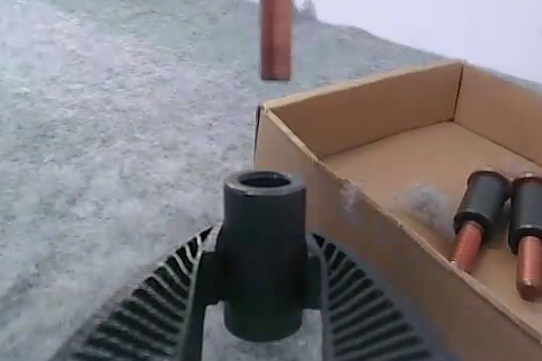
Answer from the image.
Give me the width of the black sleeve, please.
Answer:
2 centimetres
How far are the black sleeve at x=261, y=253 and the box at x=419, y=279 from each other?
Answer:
7 centimetres
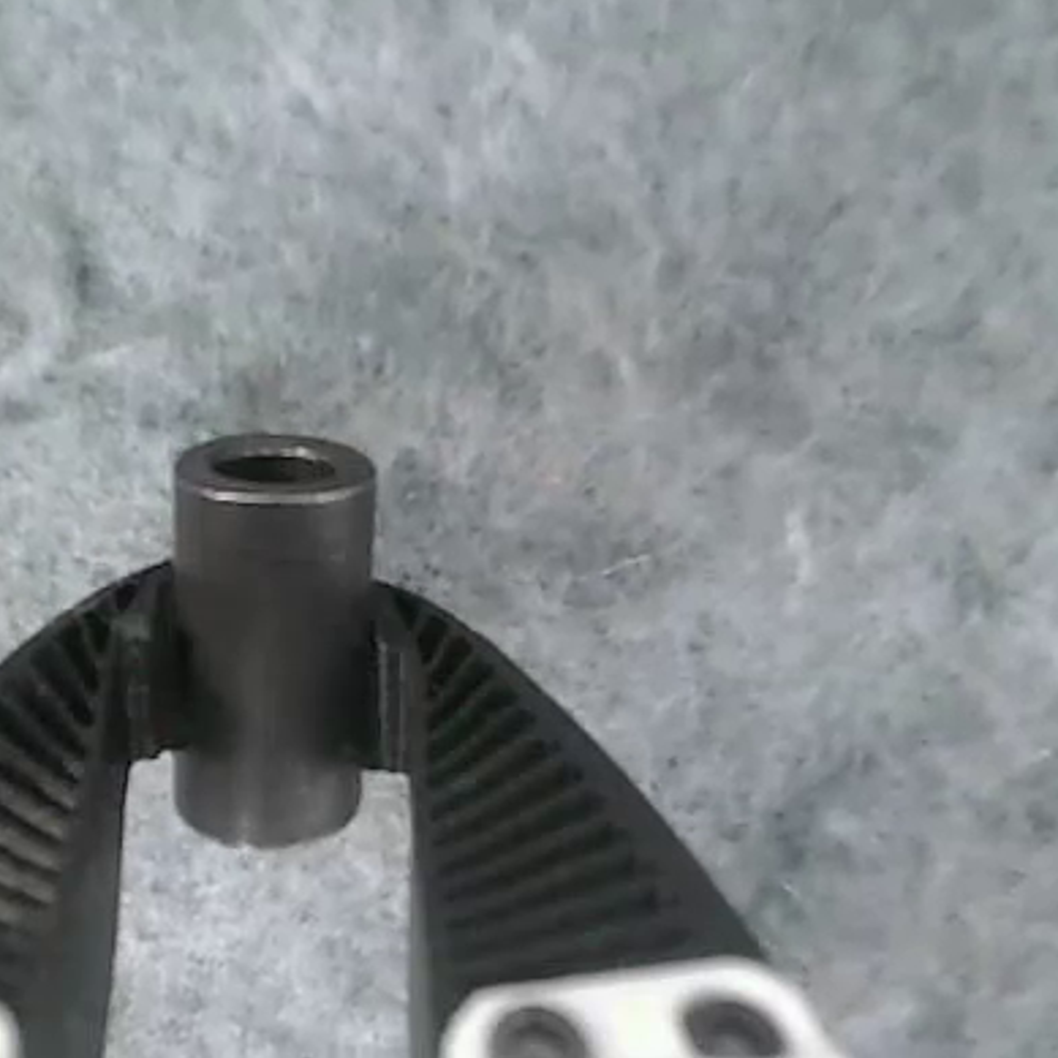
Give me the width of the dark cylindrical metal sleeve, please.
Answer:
2 centimetres
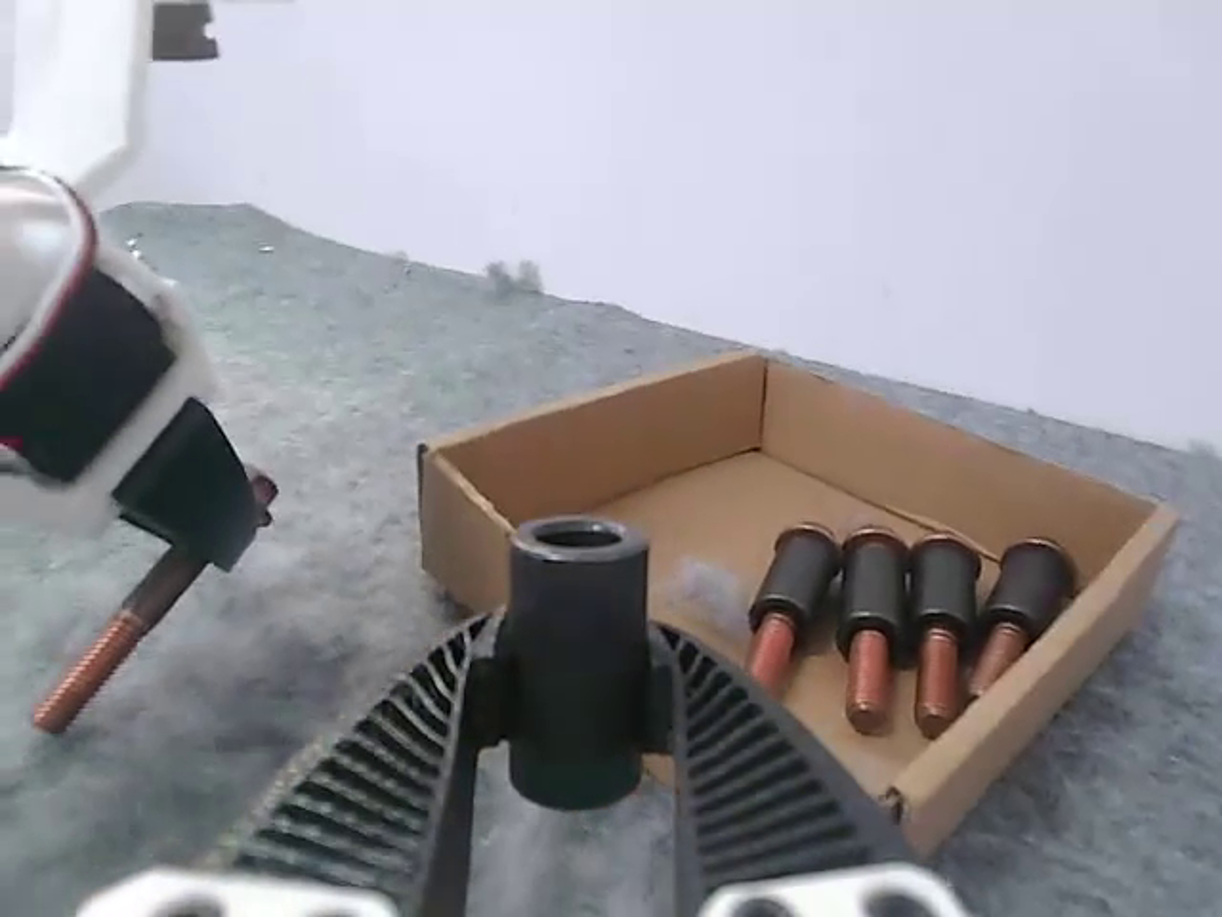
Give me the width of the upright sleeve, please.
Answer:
2 centimetres
